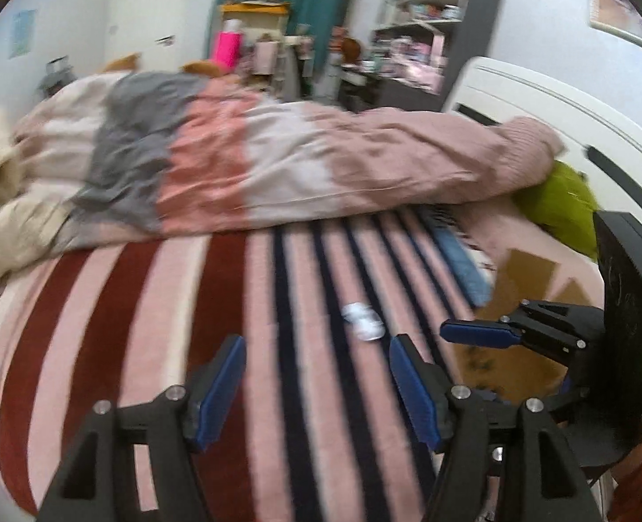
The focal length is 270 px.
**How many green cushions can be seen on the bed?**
There is one green cushion.

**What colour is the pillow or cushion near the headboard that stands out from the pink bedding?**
It is green.

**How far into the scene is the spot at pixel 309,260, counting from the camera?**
44.2cm.

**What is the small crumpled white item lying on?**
The striped bedding

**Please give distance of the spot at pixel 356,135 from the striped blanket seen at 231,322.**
43.1cm.

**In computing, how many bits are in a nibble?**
Four bits

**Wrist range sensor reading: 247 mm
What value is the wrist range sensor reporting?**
The wrist range sensor is reporting 247 mm.

